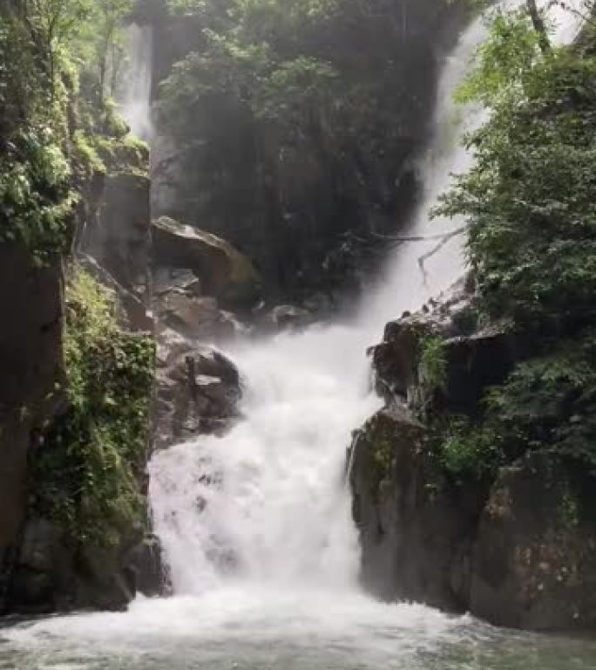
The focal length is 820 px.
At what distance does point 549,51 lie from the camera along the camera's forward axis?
15.4m

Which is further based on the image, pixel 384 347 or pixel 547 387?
pixel 384 347

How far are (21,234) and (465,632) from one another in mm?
7091

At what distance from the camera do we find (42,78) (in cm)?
1145

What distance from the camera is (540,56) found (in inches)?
659

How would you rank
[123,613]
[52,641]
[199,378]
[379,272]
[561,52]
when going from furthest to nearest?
[379,272] > [199,378] > [561,52] > [123,613] > [52,641]

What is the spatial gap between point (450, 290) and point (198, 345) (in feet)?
20.9

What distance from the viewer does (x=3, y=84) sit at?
10070 mm

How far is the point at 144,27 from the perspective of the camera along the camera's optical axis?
32188 mm

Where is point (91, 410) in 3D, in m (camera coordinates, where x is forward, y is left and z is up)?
(11.84, 2.96, -1.08)

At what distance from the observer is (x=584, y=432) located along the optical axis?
1064 cm

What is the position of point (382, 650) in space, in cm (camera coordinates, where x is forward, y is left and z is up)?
(890, -92, -341)

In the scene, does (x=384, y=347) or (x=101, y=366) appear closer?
(x=101, y=366)

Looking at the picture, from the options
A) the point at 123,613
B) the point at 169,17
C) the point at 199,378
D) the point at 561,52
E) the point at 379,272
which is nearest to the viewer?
the point at 123,613

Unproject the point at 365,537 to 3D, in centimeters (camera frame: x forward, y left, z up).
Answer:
(1293, -106, -318)

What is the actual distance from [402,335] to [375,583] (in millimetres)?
4282

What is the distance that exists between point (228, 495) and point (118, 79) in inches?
714

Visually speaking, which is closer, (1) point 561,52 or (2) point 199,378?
(1) point 561,52

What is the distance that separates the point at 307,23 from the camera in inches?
1082

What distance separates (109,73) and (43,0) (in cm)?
1294

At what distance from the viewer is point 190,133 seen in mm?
27812

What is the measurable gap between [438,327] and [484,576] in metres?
4.37

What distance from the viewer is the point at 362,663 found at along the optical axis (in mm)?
8258
